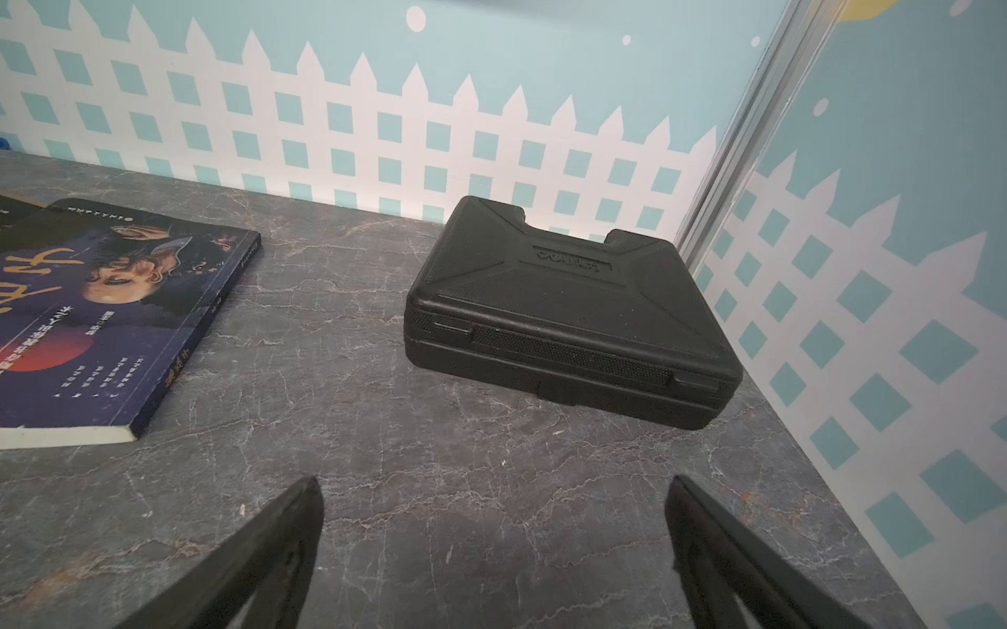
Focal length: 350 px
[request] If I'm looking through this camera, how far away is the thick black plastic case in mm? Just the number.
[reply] 241
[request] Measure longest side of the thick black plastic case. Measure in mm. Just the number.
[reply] 223
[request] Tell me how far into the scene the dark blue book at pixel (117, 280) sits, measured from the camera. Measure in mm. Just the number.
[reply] 260
